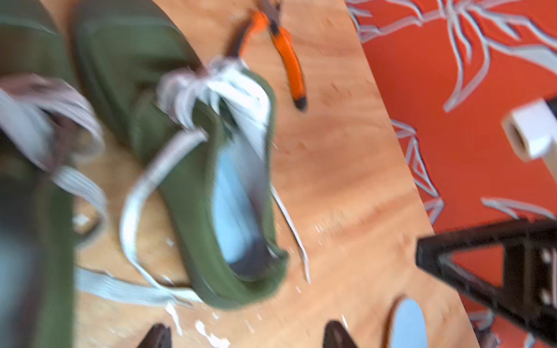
Prompt: does the point at 255,25 exceed 57 centimetres in distance from the camera
(Y/N)
Response: N

Prompt: What distance separates the point at 424,84 from the camera?
Response: 63 centimetres

Prompt: ok so the point at 418,333 and the point at 541,284, which one is further away from the camera in this shot
Response: The point at 418,333

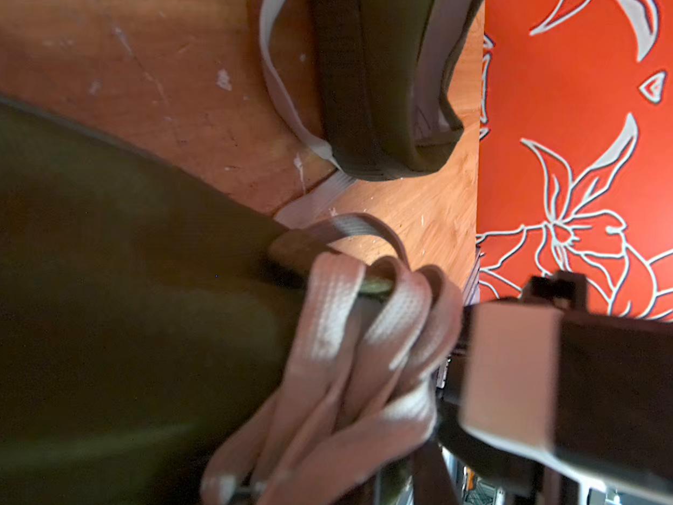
Prompt: does the point at 233,17 exceed 8 centimetres in distance from the camera
(Y/N)
Response: Y

Prompt: What distance separates the point at 482,291 from the camera?
Response: 75 centimetres

Prompt: ok so the point at 283,72 and the point at 613,212, which one is further away from the camera in this shot
Response: The point at 613,212

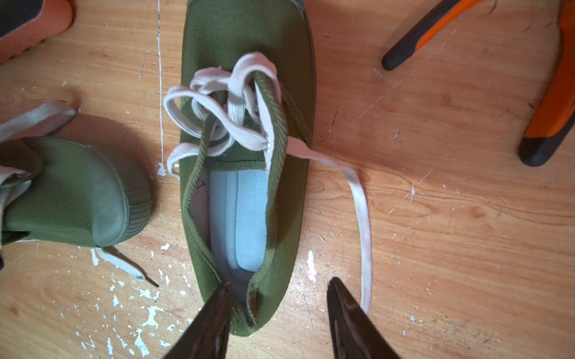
Prompt: does the point at 403,263 exceed 8 centimetres in distance from the camera
(Y/N)
Response: Y

Prompt: What distance separates the point at 501,310 from the camera?
Response: 16 centimetres

Prompt: ok so the point at 92,89 and the point at 59,338, which one is further away from the camera in this shot
Response: The point at 59,338

